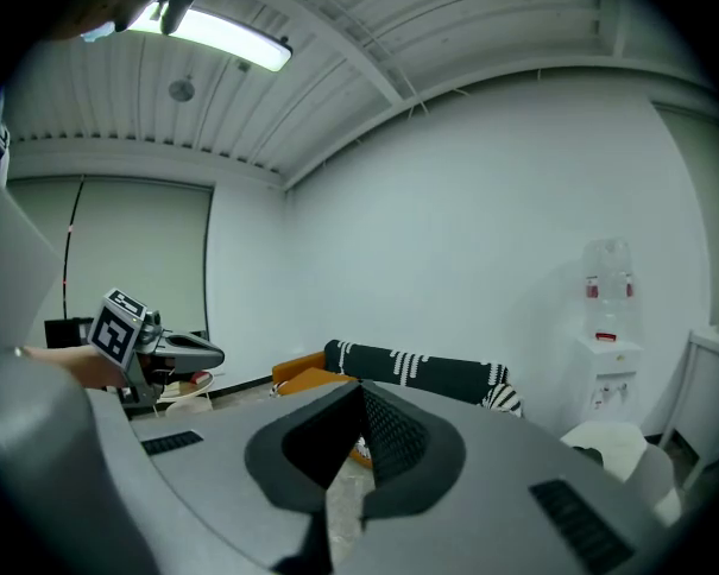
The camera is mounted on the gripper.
1. Does the point at (x=278, y=240) fall at a range of less than 490 cm from the camera? Answer yes or no.
yes
2. Work out how far the point at (x=205, y=227) is from the camera's viewpoint. Roughly is fine.
170 cm
3. How far is the point at (x=309, y=174) from where the picture was taken? Roughly is fine.
211 cm
4. Could you check which is nearer to the camera, the point at (x=290, y=307) or the point at (x=485, y=291)?
the point at (x=485, y=291)
